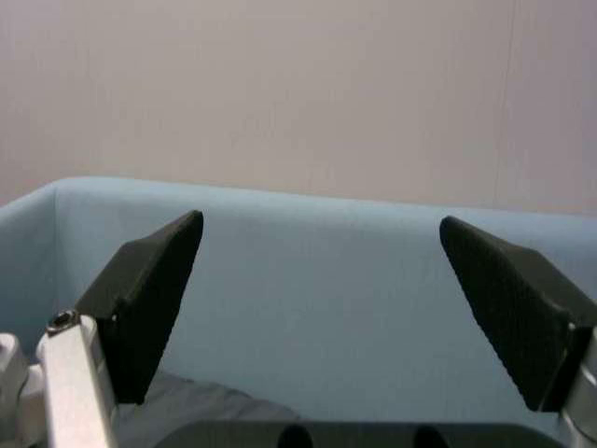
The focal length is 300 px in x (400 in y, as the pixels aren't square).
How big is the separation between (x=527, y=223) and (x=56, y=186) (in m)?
1.188

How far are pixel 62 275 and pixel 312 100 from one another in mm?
816

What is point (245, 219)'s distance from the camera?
28.34 inches

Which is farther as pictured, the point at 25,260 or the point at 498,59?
the point at 25,260

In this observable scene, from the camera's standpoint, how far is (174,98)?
0.842 m

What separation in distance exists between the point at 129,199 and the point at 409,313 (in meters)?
0.735

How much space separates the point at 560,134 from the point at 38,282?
1.302 meters

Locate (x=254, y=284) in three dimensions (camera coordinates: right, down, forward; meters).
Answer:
(-0.100, 0.105, 0.725)

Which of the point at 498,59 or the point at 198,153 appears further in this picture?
the point at 198,153

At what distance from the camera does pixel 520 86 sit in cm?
59.5

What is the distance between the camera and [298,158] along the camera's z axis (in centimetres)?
75.6

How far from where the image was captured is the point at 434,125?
65.3 cm

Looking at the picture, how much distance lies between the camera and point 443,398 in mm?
624

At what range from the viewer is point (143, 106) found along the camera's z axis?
0.879 m

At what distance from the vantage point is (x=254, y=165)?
0.794 m

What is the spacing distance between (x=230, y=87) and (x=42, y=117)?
72.7 centimetres

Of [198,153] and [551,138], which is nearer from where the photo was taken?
[551,138]

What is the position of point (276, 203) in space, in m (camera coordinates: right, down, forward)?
(-0.044, -0.038, 0.700)

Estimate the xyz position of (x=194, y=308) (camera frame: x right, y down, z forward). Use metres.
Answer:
(-0.263, 0.161, 0.784)

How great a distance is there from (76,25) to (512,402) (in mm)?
1351

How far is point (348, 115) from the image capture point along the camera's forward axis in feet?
2.313
